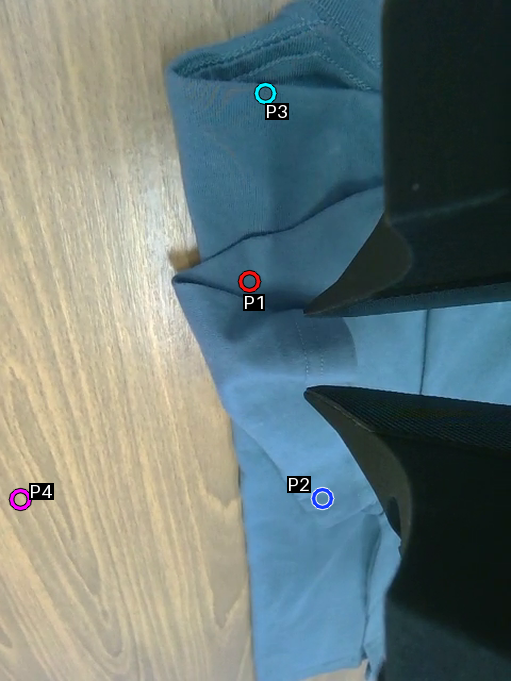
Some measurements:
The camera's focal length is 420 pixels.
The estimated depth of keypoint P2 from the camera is 27.2 cm.
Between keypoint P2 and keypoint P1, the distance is 16.9 cm.
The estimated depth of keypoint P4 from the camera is 22.9 cm.
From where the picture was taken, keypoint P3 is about 13.5 cm away.
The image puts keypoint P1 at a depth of 17.1 cm.
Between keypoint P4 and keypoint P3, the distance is 23.4 cm.
